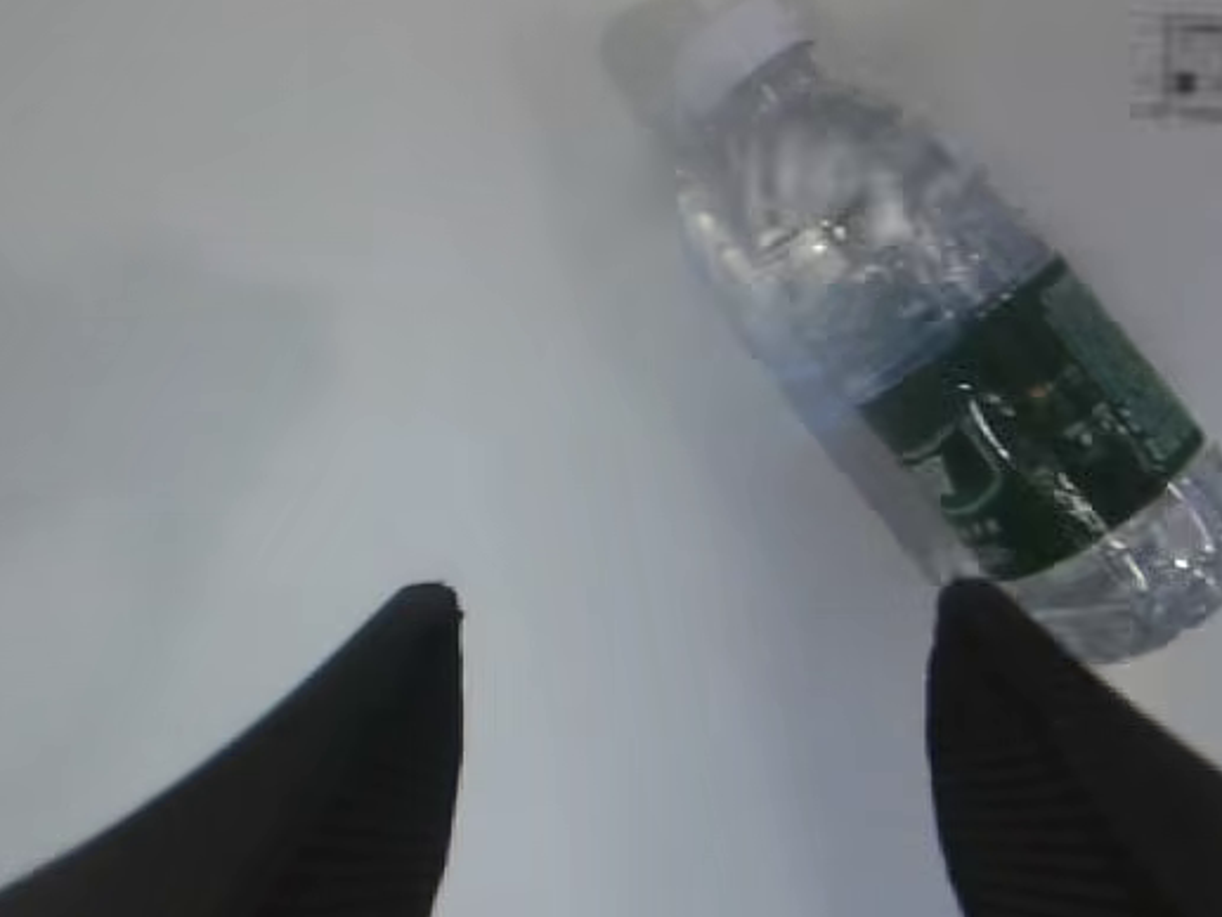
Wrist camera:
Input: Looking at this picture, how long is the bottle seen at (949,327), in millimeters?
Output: 203 mm.
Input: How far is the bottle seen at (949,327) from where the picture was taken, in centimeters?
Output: 25.5 cm.
